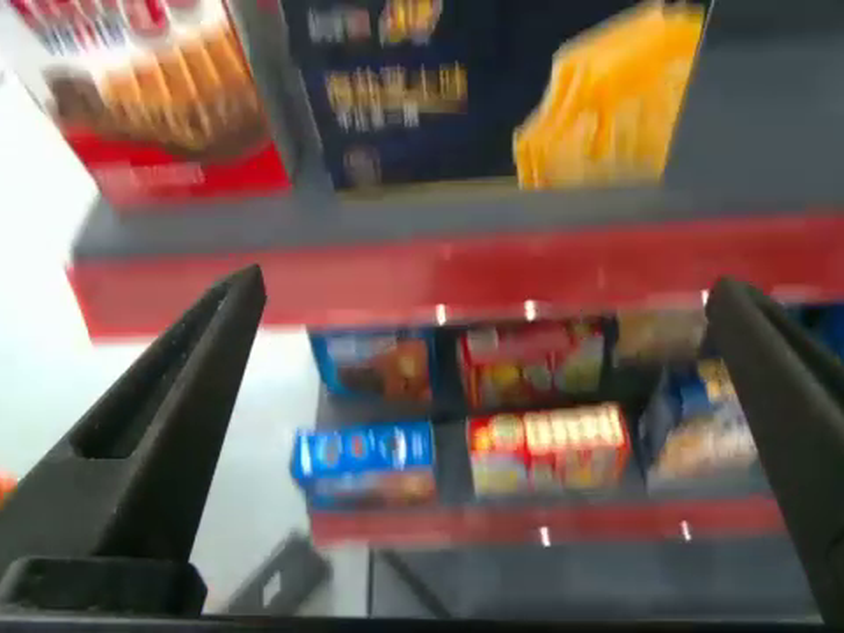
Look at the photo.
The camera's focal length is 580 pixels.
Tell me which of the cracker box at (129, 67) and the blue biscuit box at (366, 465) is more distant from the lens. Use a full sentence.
Of the cracker box at (129, 67) and the blue biscuit box at (366, 465), the one sitting further away is the blue biscuit box.
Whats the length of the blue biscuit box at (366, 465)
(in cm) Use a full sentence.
Taking its longest dimension, the blue biscuit box at (366, 465) measures about 12.7 cm.
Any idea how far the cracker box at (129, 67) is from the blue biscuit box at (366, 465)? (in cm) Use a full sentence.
In the real scene, the cracker box at (129, 67) and the blue biscuit box at (366, 465) are separated by 36.7 cm, point to point.
